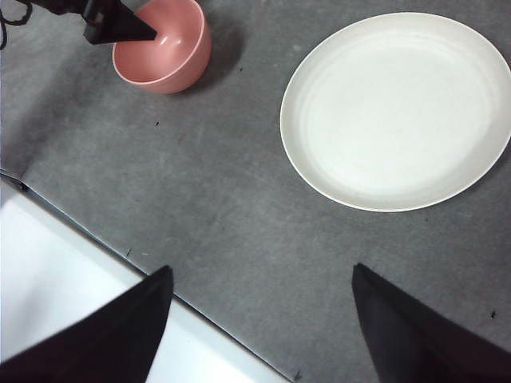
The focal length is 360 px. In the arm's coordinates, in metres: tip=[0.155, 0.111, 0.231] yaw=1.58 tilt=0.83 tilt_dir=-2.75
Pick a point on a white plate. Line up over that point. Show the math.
White plate: at (396, 109)
Where the gripper would land: (353, 314)
Error right in the picture ≈ 0.058 m
Error up in the picture ≈ 0.188 m
Picture right, in the arm's axes = (cos(yaw), sin(yaw)) = (cos(1.58), sin(1.58)) = (-0.009, 1.000)
Picture up, in the arm's axes = (-sin(yaw), cos(yaw)) = (-1.000, -0.009)
Move = error right × picture right + error up × picture up = 0.058 × (-0.009, 1.000) + 0.188 × (-1.000, -0.009) = (-0.189, 0.056) m
New position = tip + move = (0.155, 0.111) + (-0.189, 0.056) = (-0.034, 0.167) m
Distance to move = √((-0.189)² + 0.056²) = 0.197 m
Lined up already (within 0.02 m)? 0.197 ≥ 0.02, so no
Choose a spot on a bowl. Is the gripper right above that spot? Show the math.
Bowl: at (165, 64)
Where the gripper would land: (353, 314)
Error right in the picture ≈ -0.219 m
Error up in the picture ≈ 0.318 m
Picture right, in the arm's axes = (cos(yaw), sin(yaw)) = (cos(1.58), sin(1.58)) = (-0.009, 1.000)
Picture up, in the arm's axes = (-sin(yaw), cos(yaw)) = (-1.000, -0.009)
Move = error right × picture right + error up × picture up = -0.219 × (-0.009, 1.000) + 0.318 × (-1.000, -0.009) = (-0.316, -0.222) m
New position = tip + move = (0.155, 0.111) + (-0.316, -0.222) = (-0.161, -0.111) m
Distance to move = √((-0.316)² + (-0.222)²) = 0.386 m
Lined up (within 0.02 m)? 0.386 ≥ 0.02, so no
